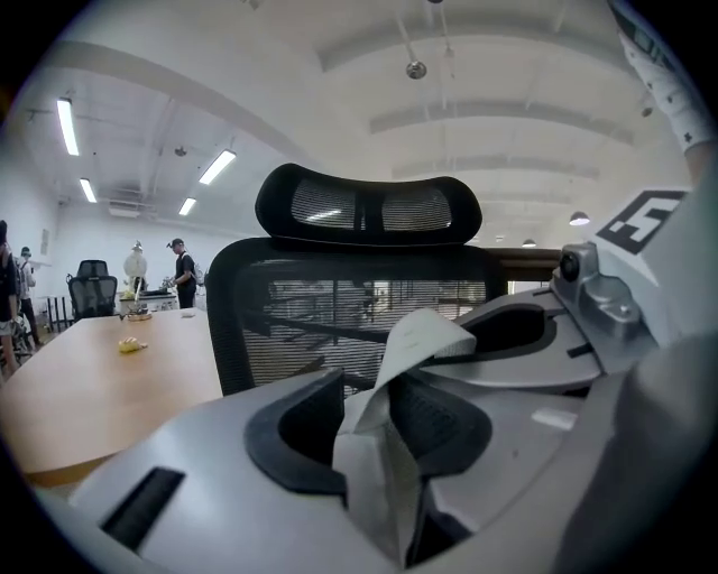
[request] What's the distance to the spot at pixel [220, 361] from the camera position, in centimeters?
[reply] 17.9 centimeters
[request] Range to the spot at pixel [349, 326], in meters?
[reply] 0.240 meters
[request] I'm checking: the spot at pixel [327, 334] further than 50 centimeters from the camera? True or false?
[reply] false
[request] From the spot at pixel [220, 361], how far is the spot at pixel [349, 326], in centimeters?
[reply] 18.8 centimeters
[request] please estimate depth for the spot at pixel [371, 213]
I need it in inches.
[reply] 10.9 inches
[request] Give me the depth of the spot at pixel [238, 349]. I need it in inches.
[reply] 7.5 inches
